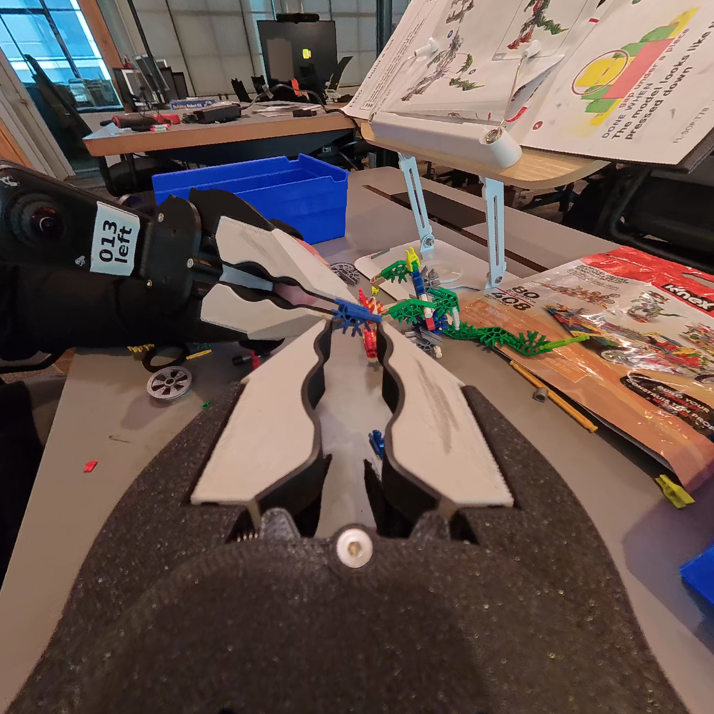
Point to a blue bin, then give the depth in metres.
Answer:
(270, 193), 0.439 metres

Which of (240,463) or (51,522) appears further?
(51,522)

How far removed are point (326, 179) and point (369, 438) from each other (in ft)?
1.352

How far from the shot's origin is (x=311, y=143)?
2.788 feet

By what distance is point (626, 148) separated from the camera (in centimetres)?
17.8

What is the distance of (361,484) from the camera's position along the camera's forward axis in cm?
21.7

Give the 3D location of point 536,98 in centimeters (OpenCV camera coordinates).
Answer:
(13.8, -19.9, 23.1)

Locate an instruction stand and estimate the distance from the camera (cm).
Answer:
(498,150), 22.7 cm

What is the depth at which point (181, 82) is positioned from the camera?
3501 mm

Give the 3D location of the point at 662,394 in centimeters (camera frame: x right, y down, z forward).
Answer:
(24.7, 3.0, 24.2)

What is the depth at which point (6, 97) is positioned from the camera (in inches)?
150.06

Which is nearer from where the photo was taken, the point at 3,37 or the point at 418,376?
the point at 418,376

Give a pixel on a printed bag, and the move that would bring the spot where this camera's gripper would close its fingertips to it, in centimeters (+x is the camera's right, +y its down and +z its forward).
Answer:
[598, 347], offset (23.4, 0.6, 13.9)

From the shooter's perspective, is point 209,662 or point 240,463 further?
point 240,463

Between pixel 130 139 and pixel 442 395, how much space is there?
3.044ft

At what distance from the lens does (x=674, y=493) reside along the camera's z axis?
0.199 metres

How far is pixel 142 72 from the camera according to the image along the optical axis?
322.7cm

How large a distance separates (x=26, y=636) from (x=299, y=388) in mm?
227

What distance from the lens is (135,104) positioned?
3.239 metres

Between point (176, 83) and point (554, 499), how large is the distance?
5098 millimetres
